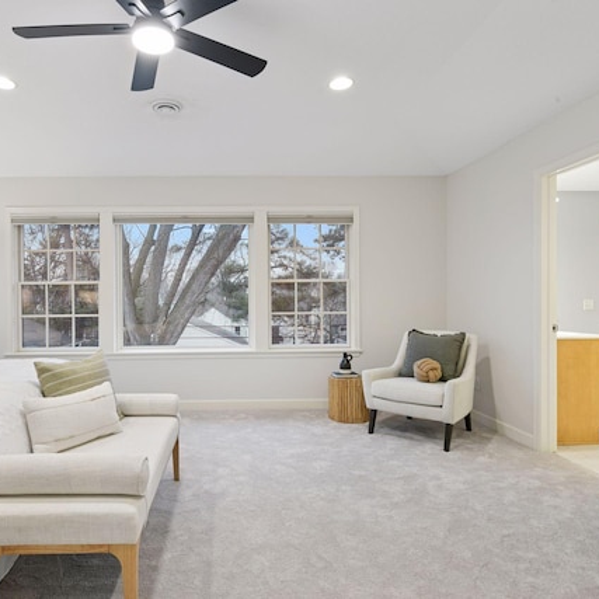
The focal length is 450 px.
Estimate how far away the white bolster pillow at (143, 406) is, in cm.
275.6
